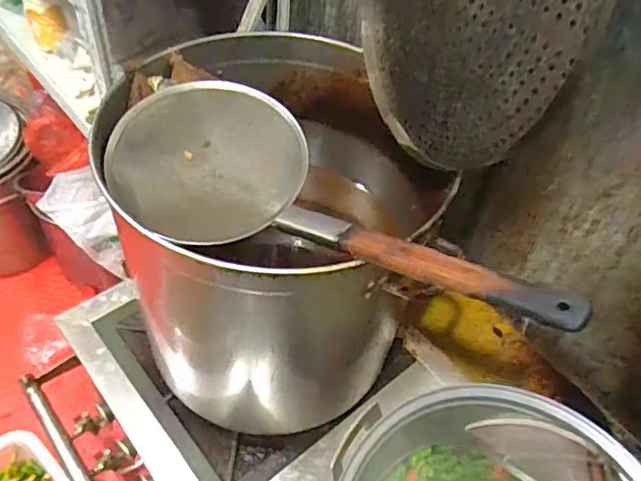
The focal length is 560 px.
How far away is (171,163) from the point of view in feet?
2.614

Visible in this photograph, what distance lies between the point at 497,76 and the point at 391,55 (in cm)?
22.6

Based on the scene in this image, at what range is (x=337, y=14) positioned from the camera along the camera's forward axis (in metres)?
1.011

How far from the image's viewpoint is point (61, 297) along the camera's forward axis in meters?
1.551

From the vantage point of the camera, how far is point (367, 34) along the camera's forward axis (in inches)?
34.49

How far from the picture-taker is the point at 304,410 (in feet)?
3.294

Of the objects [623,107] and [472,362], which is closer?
[623,107]

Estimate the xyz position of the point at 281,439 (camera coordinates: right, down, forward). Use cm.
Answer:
(-7.2, 36.4, 102.7)

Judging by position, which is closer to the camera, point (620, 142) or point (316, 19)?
point (620, 142)

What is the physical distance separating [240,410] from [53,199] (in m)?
0.593

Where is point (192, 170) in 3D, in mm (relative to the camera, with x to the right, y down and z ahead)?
(-182, -99, 802)

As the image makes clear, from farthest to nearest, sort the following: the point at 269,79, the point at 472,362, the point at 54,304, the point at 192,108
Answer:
the point at 54,304
the point at 472,362
the point at 269,79
the point at 192,108

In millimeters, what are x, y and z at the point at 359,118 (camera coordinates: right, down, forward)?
(67, -208, 961)

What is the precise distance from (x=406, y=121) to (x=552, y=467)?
50.0 cm

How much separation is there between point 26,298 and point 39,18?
758 mm

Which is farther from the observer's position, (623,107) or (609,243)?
(609,243)

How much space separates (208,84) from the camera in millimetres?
802

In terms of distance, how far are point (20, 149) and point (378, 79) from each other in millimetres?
1026

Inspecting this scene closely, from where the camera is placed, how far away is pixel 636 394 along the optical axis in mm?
879

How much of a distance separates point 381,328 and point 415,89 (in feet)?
1.253

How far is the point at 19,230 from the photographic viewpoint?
151.5cm

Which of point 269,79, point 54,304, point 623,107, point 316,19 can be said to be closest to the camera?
point 623,107

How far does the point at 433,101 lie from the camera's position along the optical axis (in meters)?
0.757
